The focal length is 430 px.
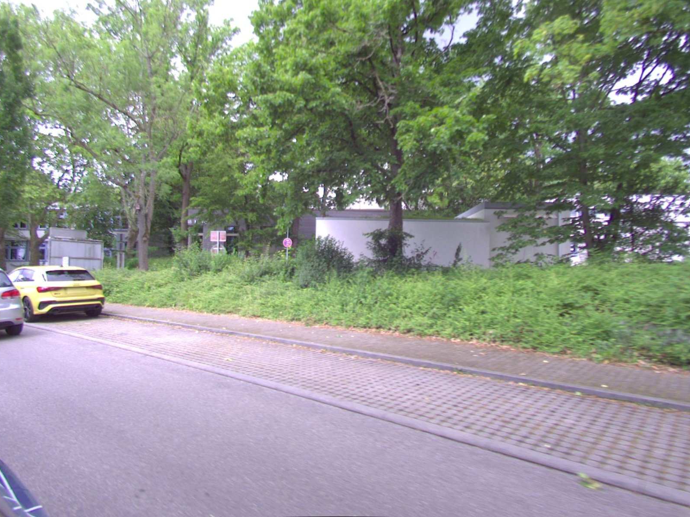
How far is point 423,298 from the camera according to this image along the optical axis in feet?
29.5

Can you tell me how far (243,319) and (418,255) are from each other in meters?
6.20

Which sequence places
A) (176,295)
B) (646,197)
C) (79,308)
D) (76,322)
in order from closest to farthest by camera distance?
1. (76,322)
2. (79,308)
3. (646,197)
4. (176,295)

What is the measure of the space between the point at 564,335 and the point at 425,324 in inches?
94.8

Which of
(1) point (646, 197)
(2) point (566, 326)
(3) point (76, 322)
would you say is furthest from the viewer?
(1) point (646, 197)

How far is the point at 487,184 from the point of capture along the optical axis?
2926 cm

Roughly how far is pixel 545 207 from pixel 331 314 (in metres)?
8.61

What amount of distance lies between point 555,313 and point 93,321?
10.7m

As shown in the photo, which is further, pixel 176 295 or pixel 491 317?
pixel 176 295

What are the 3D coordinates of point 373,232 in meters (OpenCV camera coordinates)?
(1.06, -0.93, 16.07)

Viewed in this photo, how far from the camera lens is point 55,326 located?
9.98 metres

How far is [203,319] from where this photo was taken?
426 inches

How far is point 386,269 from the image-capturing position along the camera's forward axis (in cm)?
1257

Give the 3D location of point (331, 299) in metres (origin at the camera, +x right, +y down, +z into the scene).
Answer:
(-0.33, 0.96, 10.40)

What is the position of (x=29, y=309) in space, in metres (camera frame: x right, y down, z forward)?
(-6.16, 0.98, 8.34)

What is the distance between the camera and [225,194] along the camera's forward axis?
2993cm

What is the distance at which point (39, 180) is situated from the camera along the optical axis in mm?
33982

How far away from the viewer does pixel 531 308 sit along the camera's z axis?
7.52 metres

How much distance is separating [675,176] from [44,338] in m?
15.4

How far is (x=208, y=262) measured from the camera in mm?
15108

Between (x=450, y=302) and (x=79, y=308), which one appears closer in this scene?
(x=450, y=302)

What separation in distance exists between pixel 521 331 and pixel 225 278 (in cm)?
934

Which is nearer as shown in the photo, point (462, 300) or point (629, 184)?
point (462, 300)
